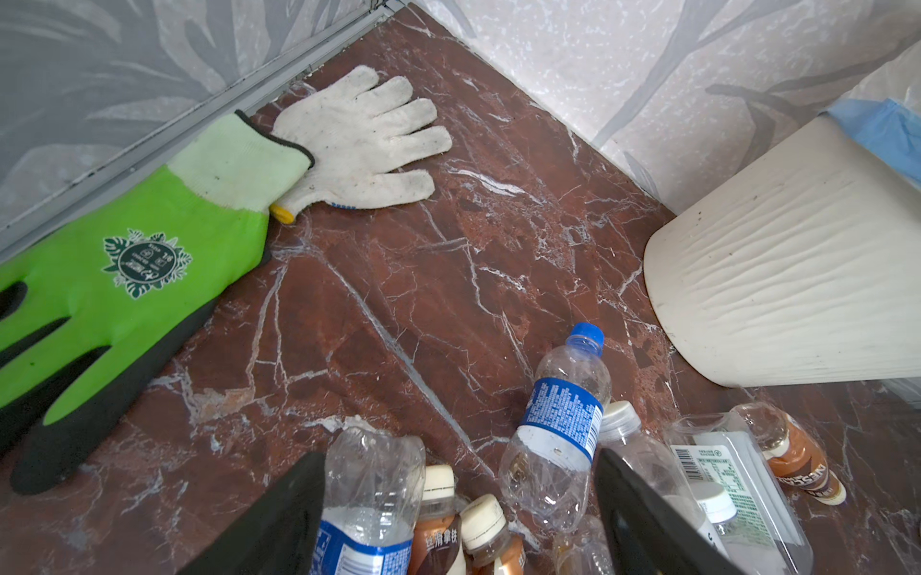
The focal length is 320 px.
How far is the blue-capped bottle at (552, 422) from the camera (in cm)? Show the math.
Actual size ~ 5.5 cm
Opposite edges: (524, 416), (598, 432)
Size in the image = sqrt((598 - 524)**2 + (432 - 416)**2) = 76 px
Distance from the camera = focal length * actual size / size in the image = 320 * 5.5 / 76 = 23.2 cm
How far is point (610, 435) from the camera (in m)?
0.269
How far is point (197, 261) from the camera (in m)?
0.215
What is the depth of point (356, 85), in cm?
34.3
